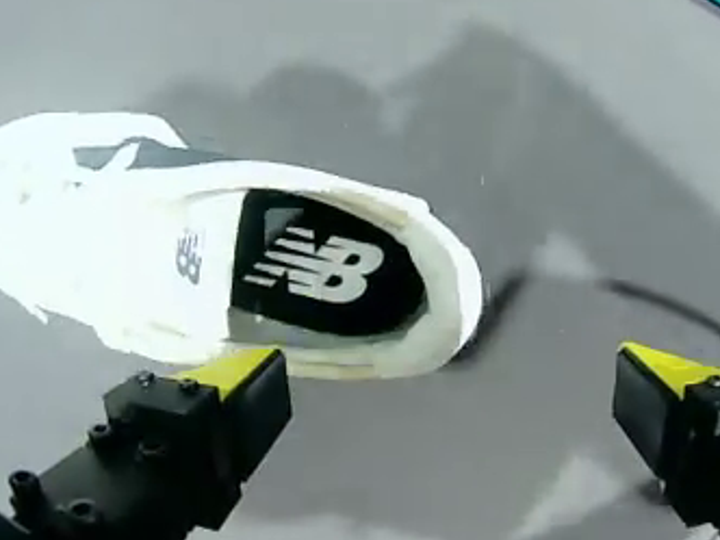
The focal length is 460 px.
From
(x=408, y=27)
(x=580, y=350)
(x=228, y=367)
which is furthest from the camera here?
(x=580, y=350)

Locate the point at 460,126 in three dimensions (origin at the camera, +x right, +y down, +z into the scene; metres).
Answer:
(0.056, -0.080, 0.244)

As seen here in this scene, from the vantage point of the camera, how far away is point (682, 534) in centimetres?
28.5

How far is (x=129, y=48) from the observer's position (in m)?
0.23

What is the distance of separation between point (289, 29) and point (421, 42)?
0.254 ft

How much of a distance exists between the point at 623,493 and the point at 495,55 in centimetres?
32.4

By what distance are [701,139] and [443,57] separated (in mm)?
198

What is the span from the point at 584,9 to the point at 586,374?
240 millimetres

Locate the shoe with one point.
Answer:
(185, 263)

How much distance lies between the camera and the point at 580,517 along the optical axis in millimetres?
275

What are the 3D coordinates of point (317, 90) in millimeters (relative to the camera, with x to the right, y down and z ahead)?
(-26, -97, 239)

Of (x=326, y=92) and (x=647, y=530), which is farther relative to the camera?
(x=647, y=530)

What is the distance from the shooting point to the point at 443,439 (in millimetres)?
263

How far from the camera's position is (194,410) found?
0.265ft

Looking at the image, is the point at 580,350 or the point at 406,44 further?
the point at 580,350

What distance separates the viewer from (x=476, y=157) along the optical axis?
0.25m

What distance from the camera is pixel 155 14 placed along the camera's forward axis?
0.751 feet

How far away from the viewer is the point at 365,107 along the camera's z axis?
0.24 metres
